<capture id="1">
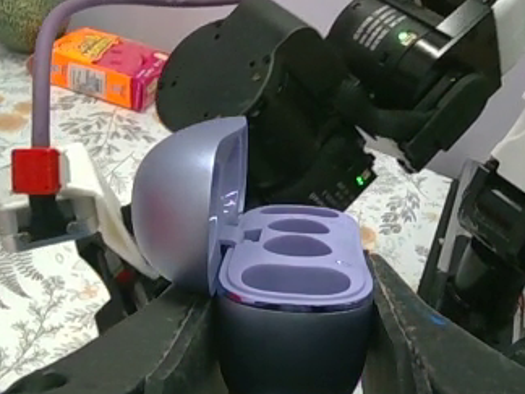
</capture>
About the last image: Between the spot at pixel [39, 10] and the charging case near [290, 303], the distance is 787 millimetres.
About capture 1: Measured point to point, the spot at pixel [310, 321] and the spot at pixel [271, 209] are 44 millimetres apart.
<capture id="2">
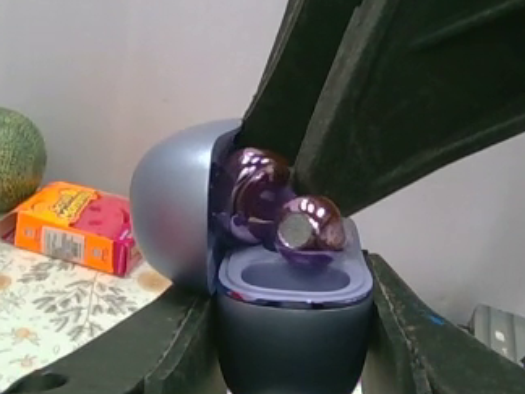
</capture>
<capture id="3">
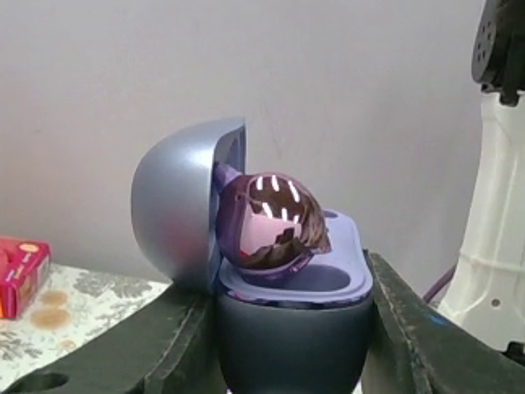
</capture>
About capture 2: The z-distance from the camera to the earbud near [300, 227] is 112 millimetres.
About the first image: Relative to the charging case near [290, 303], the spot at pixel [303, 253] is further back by 26 millimetres.
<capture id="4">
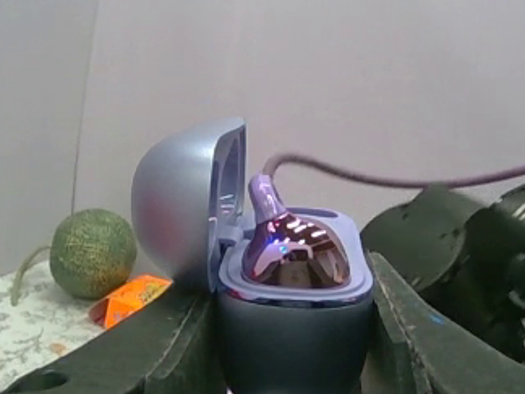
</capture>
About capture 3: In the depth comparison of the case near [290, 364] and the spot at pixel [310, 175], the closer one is the case near [290, 364].
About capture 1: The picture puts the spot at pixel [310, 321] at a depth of 100 millimetres.
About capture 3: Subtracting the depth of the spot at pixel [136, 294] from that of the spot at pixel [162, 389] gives -700 millimetres.
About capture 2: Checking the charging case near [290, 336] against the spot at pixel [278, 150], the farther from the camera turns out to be the spot at pixel [278, 150].
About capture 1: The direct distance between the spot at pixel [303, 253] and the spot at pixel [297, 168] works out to 155 millimetres.
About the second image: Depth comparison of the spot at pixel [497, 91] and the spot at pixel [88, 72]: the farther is the spot at pixel [88, 72].
